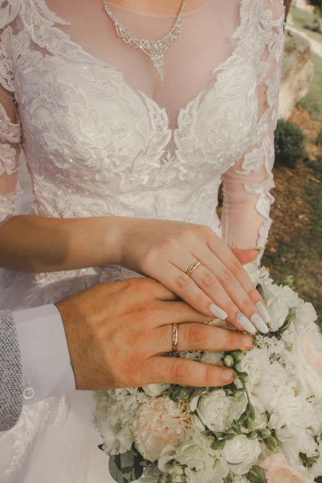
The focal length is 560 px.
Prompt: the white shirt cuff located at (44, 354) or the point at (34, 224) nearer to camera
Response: Closer: the white shirt cuff located at (44, 354)

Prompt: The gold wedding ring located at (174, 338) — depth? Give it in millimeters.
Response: Somewhere near 448 millimeters.

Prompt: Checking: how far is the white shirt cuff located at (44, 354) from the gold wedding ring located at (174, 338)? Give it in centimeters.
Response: That's roughly 10.8 centimeters.

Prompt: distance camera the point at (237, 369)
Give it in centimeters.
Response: Its depth is about 42.9 centimeters.

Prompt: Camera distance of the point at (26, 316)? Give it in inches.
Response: Around 18.4 inches.

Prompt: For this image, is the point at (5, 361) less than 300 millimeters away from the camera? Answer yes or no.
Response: No.

